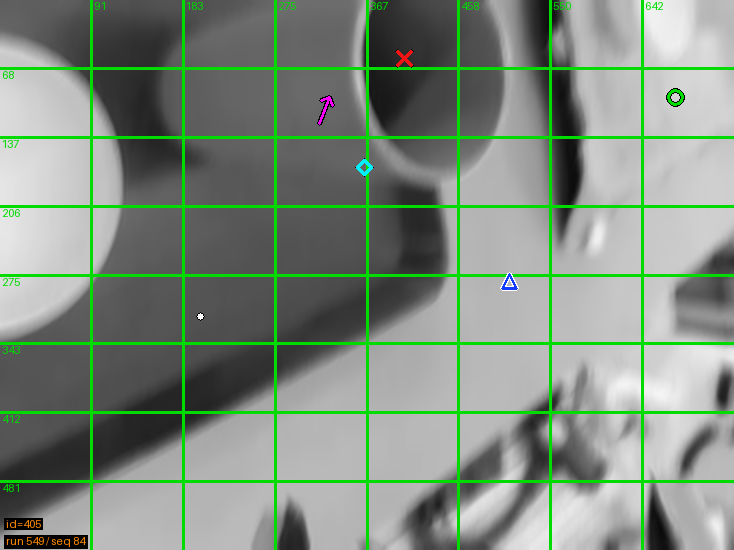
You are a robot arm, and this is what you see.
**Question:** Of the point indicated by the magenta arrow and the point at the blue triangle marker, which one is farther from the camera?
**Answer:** the point at the blue triangle marker

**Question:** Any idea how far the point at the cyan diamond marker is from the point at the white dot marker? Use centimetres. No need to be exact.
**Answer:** 18 cm

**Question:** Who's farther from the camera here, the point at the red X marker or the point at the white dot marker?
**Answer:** the point at the white dot marker

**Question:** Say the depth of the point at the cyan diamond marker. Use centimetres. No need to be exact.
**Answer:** 32 cm

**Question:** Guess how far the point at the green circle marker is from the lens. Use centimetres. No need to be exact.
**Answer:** 80 cm

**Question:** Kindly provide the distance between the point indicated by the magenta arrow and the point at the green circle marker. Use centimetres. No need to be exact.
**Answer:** 63 cm

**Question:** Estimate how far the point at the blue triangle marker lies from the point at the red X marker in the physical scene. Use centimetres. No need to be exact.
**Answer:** 40 cm

